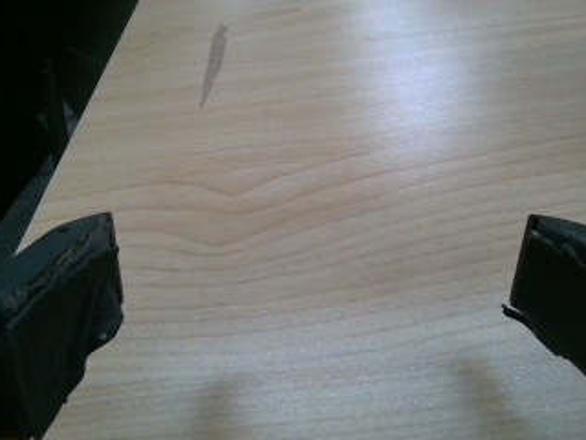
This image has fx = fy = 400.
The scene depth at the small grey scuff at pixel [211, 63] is 22.5 cm.
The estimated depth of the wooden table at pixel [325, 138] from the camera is 17.3 cm.
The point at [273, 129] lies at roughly 18.1 cm from the camera.
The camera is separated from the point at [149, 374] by 11.5 cm.
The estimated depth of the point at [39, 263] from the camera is 6.5 cm.
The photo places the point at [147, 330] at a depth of 12.4 cm.
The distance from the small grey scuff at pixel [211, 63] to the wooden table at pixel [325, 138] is 9.6 cm.
